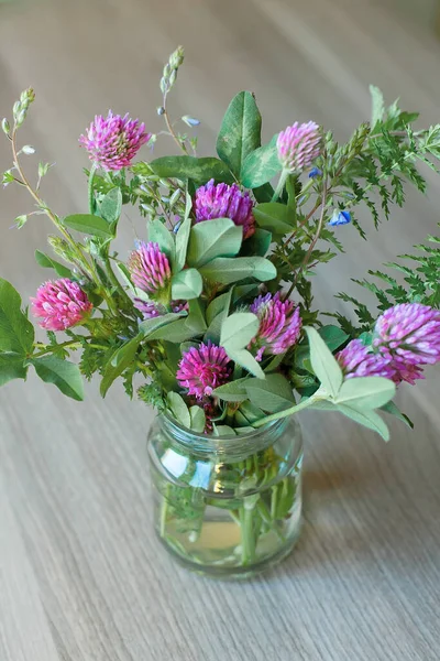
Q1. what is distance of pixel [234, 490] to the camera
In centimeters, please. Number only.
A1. 61.3

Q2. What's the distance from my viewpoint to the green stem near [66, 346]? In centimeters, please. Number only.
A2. 52.6

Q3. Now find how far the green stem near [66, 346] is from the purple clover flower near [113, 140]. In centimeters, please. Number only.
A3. 9.7

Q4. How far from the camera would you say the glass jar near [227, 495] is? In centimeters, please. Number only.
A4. 61.5

